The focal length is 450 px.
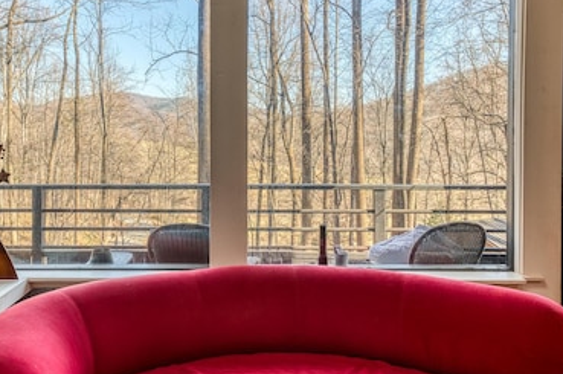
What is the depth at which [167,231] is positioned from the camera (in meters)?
2.33

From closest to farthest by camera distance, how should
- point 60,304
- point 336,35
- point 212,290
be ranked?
point 60,304
point 212,290
point 336,35

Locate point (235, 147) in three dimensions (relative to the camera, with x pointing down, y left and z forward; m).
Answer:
(-0.20, 0.23, 2.20)

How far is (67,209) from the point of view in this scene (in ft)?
7.35

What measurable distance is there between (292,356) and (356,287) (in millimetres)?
382

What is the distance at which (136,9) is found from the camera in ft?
6.98

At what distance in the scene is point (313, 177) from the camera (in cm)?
237

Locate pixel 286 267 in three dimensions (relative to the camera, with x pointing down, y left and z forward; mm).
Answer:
(346, -8, 2013)

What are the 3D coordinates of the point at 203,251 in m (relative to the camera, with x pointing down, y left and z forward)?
(0.33, 0.42, 2.34)

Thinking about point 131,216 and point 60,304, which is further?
point 131,216

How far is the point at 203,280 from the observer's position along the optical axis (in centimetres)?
191

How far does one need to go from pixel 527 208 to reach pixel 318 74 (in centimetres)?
119

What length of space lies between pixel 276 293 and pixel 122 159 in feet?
3.38

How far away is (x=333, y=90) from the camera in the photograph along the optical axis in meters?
2.29

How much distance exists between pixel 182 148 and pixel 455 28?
1.49m

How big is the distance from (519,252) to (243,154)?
143 centimetres

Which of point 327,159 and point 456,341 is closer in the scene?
point 456,341

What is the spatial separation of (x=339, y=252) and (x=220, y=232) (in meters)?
0.64

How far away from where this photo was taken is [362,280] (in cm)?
198

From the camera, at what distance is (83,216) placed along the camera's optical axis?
226cm

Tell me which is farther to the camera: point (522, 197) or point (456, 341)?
point (522, 197)

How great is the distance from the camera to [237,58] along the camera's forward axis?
2143 millimetres

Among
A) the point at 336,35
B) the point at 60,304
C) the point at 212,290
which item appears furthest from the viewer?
the point at 336,35
